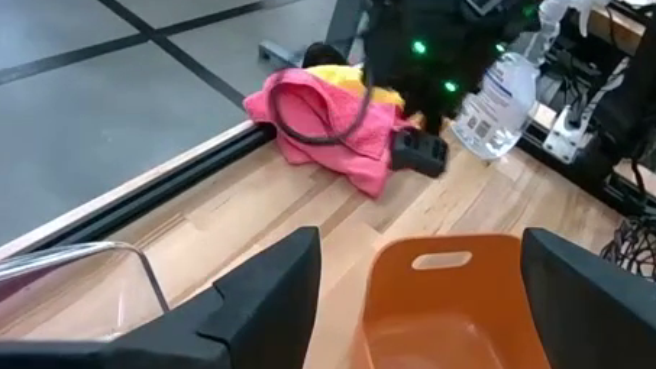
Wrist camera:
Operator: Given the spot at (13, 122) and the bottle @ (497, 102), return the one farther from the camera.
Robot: The spot at (13, 122)
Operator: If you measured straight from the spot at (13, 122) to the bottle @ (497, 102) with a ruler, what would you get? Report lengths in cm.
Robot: 167.2 cm
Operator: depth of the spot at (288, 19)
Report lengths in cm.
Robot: 270.7 cm
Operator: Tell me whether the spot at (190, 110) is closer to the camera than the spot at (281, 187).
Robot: Nope
